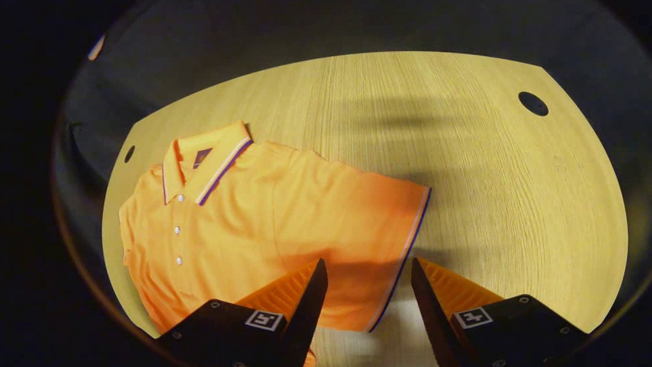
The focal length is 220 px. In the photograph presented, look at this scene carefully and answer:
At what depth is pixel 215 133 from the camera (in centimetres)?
25.7

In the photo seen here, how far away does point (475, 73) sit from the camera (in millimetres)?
218

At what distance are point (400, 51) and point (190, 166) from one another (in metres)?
0.376

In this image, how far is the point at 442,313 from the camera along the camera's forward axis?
0.068 meters

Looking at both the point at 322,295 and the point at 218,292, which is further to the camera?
the point at 218,292

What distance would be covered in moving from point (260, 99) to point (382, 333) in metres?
0.345

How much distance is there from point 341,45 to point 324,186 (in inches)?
10.19

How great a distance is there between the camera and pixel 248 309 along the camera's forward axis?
0.075 meters

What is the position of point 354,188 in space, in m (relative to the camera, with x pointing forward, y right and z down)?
(0.186, 0.025, 0.005)

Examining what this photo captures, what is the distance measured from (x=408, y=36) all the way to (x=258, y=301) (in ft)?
1.256

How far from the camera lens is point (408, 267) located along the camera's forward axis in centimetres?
14.6

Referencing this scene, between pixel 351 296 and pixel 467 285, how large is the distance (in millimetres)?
91

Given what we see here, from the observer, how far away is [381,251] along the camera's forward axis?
157 millimetres

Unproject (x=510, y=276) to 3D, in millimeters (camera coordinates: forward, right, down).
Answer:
(112, 151, 96)

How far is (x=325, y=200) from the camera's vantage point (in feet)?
0.616

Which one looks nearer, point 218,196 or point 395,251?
point 395,251

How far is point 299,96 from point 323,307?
10.67 inches

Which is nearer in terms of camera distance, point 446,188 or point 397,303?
point 397,303

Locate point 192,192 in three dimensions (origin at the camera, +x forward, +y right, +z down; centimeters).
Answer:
(22.0, -16.2, 1.4)

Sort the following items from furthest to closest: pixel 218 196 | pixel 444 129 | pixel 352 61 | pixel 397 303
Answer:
pixel 352 61 → pixel 218 196 → pixel 444 129 → pixel 397 303

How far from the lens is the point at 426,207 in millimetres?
163

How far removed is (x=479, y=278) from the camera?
0.123 m

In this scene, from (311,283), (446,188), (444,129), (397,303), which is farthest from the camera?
(444,129)
